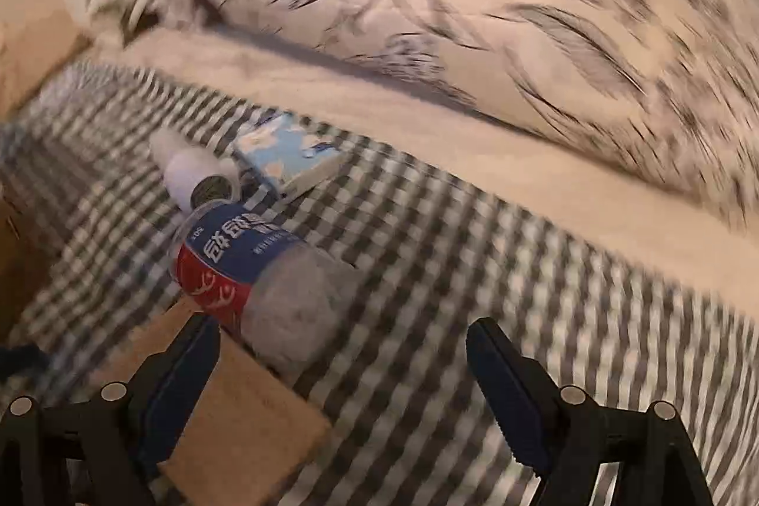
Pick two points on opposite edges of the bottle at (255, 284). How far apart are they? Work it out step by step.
Actual size ≈ 5.6 cm
Edges: (229, 331), (286, 230)
Size in the image = √((286 - 229)² + (331 - 230)²) = 116 px
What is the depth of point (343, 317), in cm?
20.0
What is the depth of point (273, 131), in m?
0.27
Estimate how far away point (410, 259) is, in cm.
22.0
